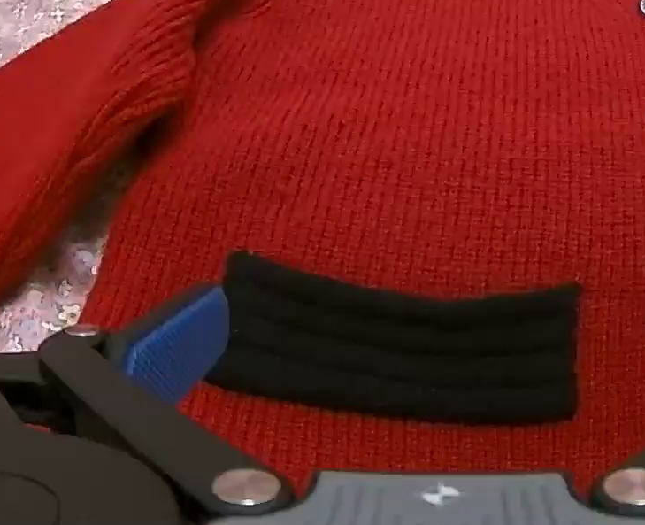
Input: Which is the closer of the two, the spot at column 423, row 441 or the spot at column 294, row 30? Return JSON.
Output: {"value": "spot at column 423, row 441"}
Input: Checking: how far is the spot at column 637, row 79 from my camera right now (m)? Return JSON.
Output: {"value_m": 0.244}
Input: What is the distance between the camera and the spot at column 643, row 25 (m)? Return JSON.
Output: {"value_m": 0.262}
Input: please estimate depth for the spot at column 518, row 330
(Unit: m) Return JSON.
Output: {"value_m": 0.210}
Input: Less than 0.47 m from the camera: is that where the spot at column 180, row 136 is? Return JSON.
Output: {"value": true}
Input: How far into the scene is the spot at column 333, row 313, counting from the camera (m)? Return JSON.
Output: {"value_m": 0.220}
Input: Next, the distance between the spot at column 294, row 30 and the spot at column 423, row 441. (Unit: m) Return JSON.
Output: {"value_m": 0.187}
